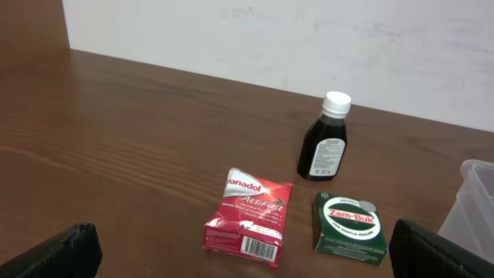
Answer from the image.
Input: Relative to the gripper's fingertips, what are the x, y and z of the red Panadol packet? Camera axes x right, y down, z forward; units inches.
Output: (0.3, 2.0, 6.8)
